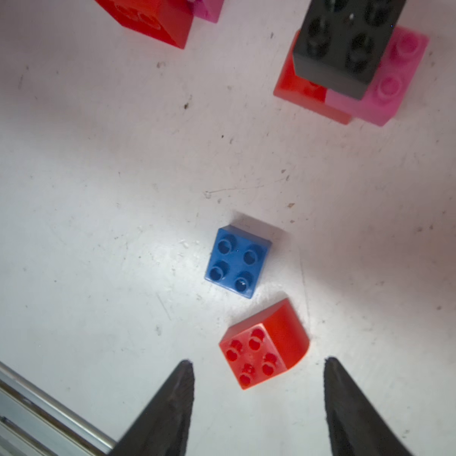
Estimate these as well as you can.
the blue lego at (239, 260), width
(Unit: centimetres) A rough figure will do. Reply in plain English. The width of the blue lego at (239, 260) is 3 cm.
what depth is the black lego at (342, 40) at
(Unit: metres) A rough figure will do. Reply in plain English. The estimated depth of the black lego at (342, 40) from the camera is 0.10 m.
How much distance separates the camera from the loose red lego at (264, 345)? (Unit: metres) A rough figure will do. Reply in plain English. In this image, the depth of the loose red lego at (264, 345) is roughly 0.16 m.
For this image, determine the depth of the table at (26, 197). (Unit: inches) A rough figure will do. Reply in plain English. Seen from the camera, the table at (26, 197) lies at a depth of 8 in.
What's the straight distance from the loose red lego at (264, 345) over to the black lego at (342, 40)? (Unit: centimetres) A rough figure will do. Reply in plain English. The Euclidean distance from the loose red lego at (264, 345) to the black lego at (342, 40) measures 15 cm.
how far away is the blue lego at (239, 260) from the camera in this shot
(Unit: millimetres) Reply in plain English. The camera sees the blue lego at (239, 260) at a depth of 155 mm.
